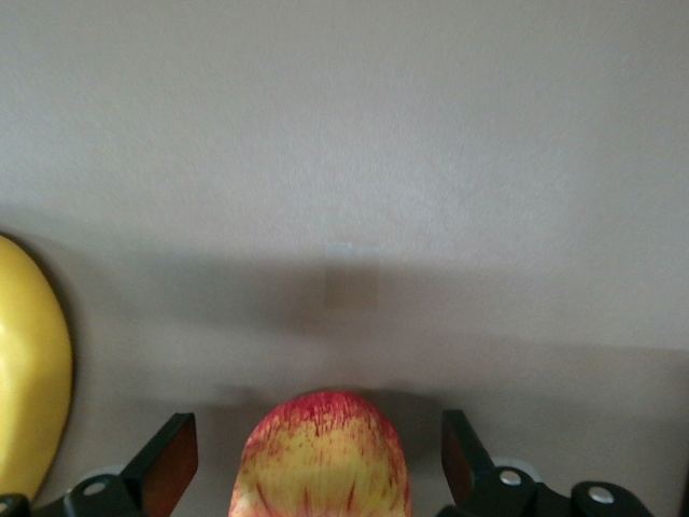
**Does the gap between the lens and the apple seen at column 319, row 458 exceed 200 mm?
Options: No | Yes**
No

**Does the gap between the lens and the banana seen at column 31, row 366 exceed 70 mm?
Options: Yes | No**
Yes

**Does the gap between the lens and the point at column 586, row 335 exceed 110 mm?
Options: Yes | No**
Yes

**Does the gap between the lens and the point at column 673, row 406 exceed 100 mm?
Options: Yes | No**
Yes

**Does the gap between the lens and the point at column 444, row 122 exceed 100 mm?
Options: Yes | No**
Yes

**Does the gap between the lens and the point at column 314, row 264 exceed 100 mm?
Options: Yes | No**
Yes

